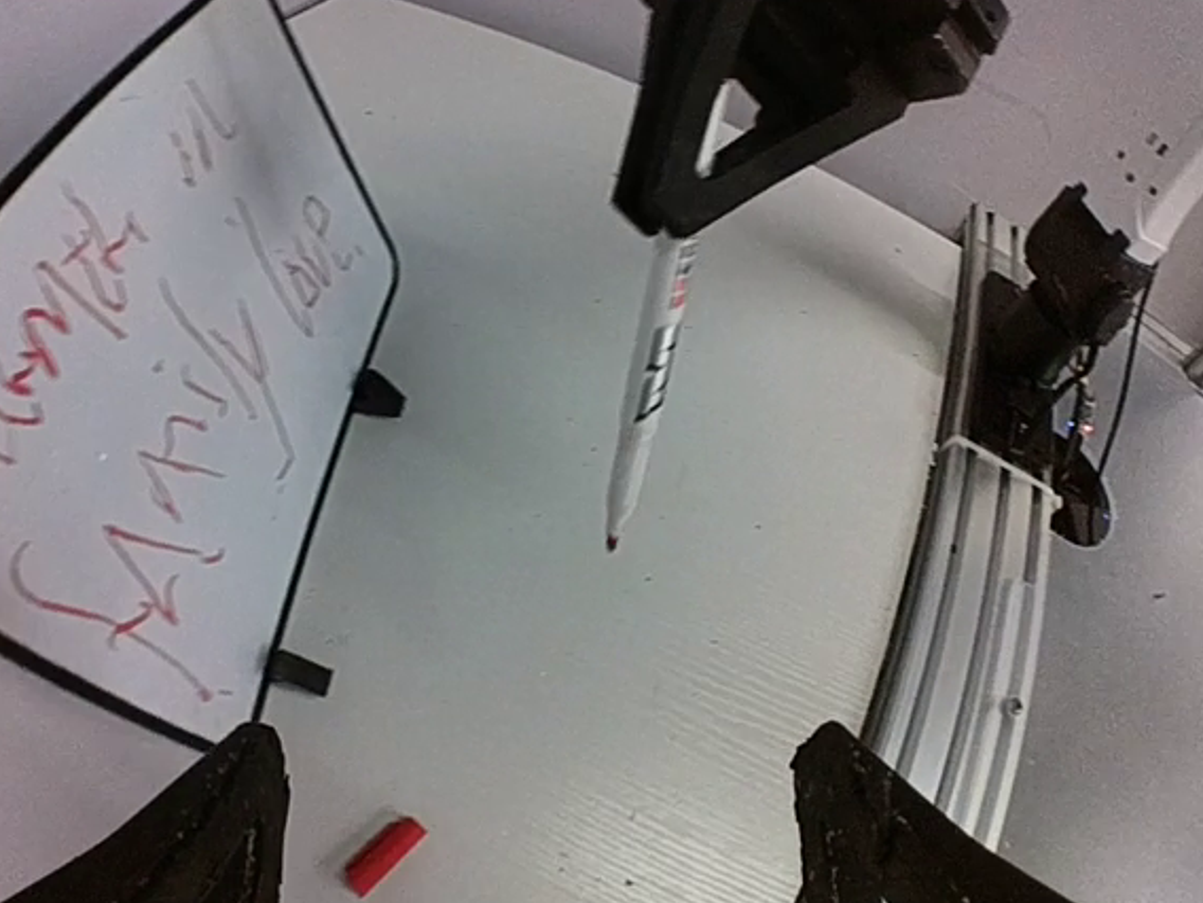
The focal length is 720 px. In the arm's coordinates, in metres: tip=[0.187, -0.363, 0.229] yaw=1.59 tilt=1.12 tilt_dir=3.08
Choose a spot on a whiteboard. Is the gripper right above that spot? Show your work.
Whiteboard: pixel (130, 355)
Where the gripper would land: (460, 839)
Gap right in the picture ≈ -0.133 m
Gap up in the picture ≈ 0.130 m
Picture right, in the arm's axes = (cos(yaw), sin(yaw)) = (cos(1.59), sin(1.59)) = (-0.019, 1.000)
Picture up, in the arm's axes = (-sin(yaw), cos(yaw)) = (-1.000, -0.019)
Move = gap right * picture right + gap up * picture up = -0.133 * (-0.019, 1.000) + 0.130 * (-1.000, -0.019) = (-0.127, -0.135) m
Goal = tip + move = (0.187, -0.363) + (-0.127, -0.135) = (0.060, -0.498) m
Distance to move = sqrt((-0.127)^2 + (-0.135)^2) = 0.185 m
Lined up (within 0.02 m)? 0.185 >= 0.02, so no
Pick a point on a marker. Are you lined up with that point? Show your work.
Marker: pixel (676, 255)
Where the gripper would land: (460, 839)
Gap right in the picture ≈ 0.032 m
Gap up in the picture ≈ 0.117 m
Picture right, in the arm's axes = (cos(yaw), sin(yaw)) = (cos(1.59), sin(1.59)) = (-0.019, 1.000)
Picture up, in the arm's axes = (-sin(yaw), cos(yaw)) = (-1.000, -0.019)
Move = gap right * picture right + gap up * picture up = 0.032 * (-0.019, 1.000) + 0.117 * (-1.000, -0.019) = (-0.118, 0.030) m
Goal = tip + move = (0.187, -0.363) + (-0.118, 0.030) = (0.069, -0.333) m
Distance to move = sqrt((-0.118)^2 + 0.030^2) = 0.122 m
Lined up (within 0.02 m)? 0.122 >= 0.02, so no
